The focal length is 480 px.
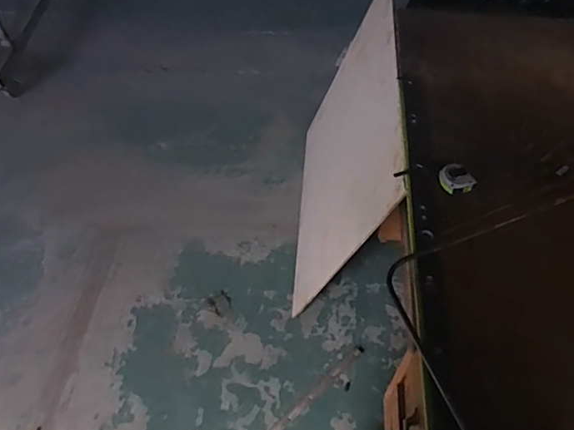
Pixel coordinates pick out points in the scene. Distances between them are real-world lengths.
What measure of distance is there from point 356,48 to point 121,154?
3.471 ft

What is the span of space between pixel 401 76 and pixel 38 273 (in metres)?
1.320

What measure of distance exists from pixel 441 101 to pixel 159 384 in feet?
3.673

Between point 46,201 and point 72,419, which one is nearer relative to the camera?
point 72,419

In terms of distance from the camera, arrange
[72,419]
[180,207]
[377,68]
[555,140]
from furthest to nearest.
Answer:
[180,207]
[72,419]
[377,68]
[555,140]

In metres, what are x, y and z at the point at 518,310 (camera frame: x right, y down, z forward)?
(0.352, 0.145, 0.701)

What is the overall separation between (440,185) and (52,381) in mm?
1263

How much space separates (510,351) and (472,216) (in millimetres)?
247

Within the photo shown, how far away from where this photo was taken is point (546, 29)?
3.645ft

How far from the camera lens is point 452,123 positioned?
38.90 inches

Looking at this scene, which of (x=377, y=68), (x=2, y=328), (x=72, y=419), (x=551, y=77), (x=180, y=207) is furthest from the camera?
(x=180, y=207)

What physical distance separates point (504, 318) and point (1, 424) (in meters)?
1.383

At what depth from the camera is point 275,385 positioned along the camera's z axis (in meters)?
1.449

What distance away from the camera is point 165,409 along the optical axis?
1.442 m

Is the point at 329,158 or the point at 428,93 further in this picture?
the point at 329,158

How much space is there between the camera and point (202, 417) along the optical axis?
4.681 ft

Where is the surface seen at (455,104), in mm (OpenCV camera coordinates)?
(375, -247, 1011)

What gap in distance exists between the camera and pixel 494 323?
71.7cm

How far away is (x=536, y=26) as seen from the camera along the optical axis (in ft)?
3.678

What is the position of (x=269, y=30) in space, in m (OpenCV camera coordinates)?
(-0.086, -0.925, 2.333)

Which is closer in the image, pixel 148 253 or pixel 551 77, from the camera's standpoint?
pixel 551 77

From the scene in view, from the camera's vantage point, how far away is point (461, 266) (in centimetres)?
77.6

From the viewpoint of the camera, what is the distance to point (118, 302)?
1.610 m
